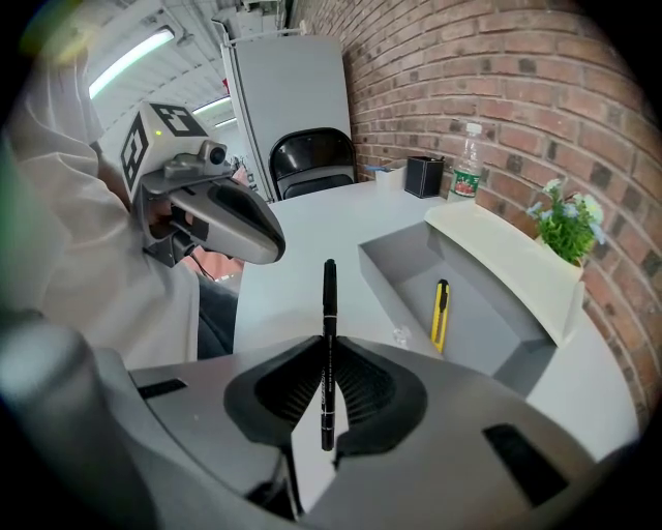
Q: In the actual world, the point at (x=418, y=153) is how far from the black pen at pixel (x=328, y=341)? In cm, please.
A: 65.5 centimetres.
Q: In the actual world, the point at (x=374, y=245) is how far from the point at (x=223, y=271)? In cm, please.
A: 103.9 centimetres.
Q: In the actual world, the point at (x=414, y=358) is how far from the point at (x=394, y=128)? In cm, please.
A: 77.4 centimetres.
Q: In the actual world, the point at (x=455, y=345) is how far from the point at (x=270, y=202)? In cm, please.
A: 91.1 centimetres.
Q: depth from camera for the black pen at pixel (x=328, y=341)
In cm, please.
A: 10.7 centimetres.
